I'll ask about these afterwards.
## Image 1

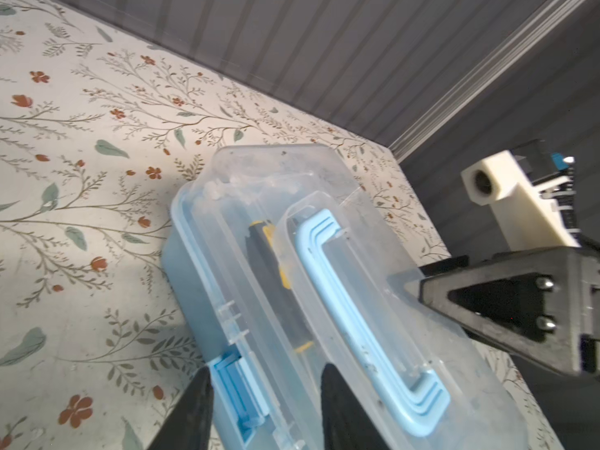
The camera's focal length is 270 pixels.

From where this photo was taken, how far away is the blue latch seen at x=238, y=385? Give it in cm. 15.4
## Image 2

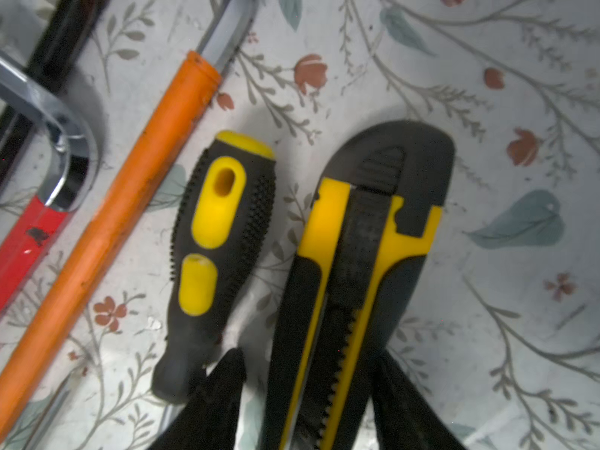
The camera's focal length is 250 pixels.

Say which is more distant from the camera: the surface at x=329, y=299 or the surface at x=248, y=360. surface at x=248, y=360
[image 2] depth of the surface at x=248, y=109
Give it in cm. 8.8
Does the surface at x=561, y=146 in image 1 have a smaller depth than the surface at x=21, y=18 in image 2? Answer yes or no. No.
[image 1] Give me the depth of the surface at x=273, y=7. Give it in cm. 44.6
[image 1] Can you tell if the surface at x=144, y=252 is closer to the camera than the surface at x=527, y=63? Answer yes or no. Yes.
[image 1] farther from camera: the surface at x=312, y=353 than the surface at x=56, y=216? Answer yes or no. No.
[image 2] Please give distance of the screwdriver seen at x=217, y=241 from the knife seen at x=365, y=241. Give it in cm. 4.2
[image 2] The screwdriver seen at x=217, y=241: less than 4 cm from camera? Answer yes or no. No.
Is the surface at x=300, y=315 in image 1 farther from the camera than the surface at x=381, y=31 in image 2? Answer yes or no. Yes.
